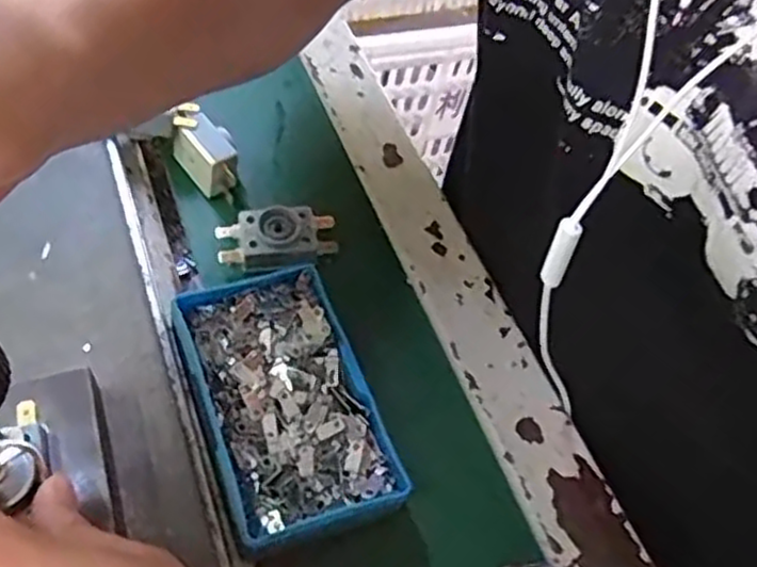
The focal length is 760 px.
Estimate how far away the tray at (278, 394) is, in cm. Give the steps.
Endpoints: (252, 277), (331, 533)
Actual size ≈ 11.8 cm
Size in the image = √((331 − 252)² + (533 − 277)²) = 268 px
Depth = focal length × actual size ÷ size in the image = 760 × 11.8 ÷ 268 = 33.5 cm
